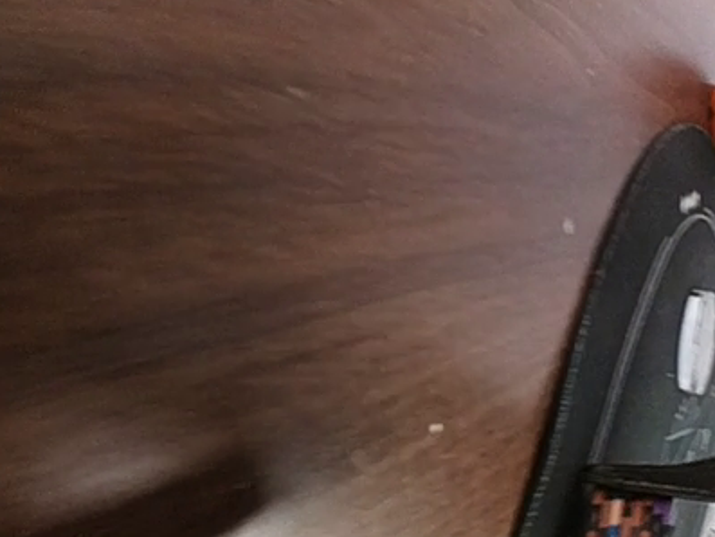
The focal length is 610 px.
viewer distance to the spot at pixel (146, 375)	7.6 cm
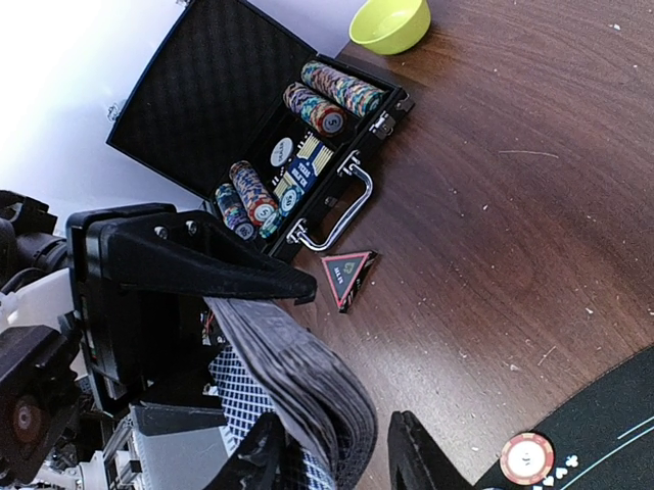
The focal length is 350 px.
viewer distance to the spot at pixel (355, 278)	33.4 cm
